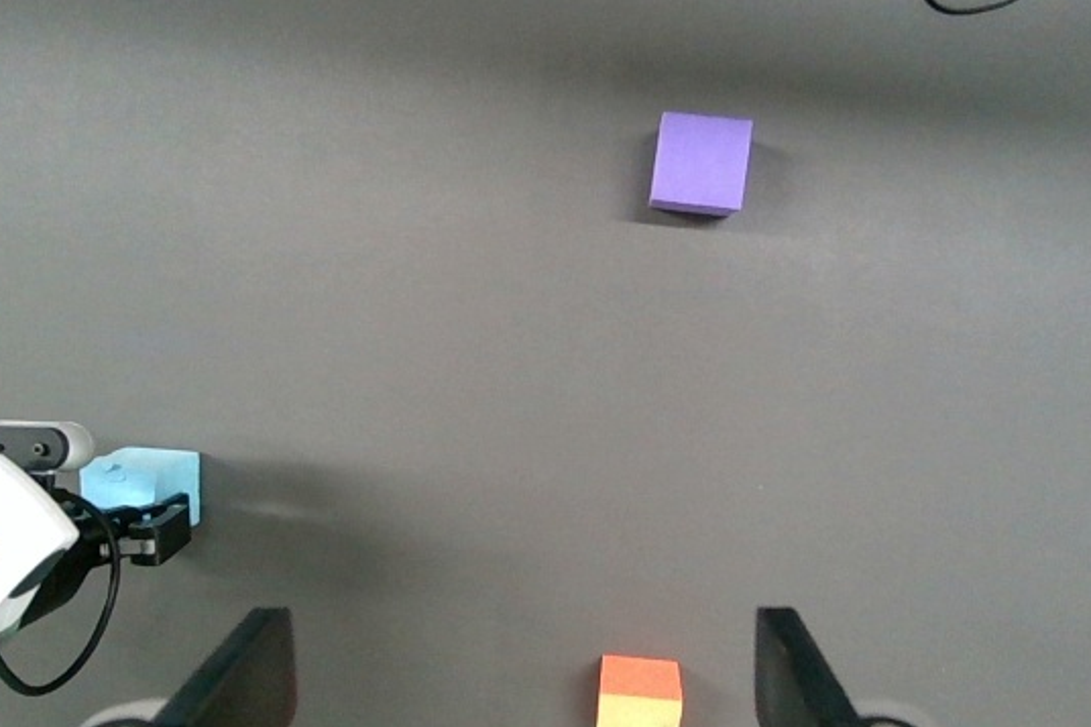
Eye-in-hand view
[request] Could you tell me whether the purple block at (703, 151) would fit into a gap 0.03 meters wide?
[reply] no
[request] How far does the camera sit from the orange block at (640, 705)?
[reply] about 0.567 meters
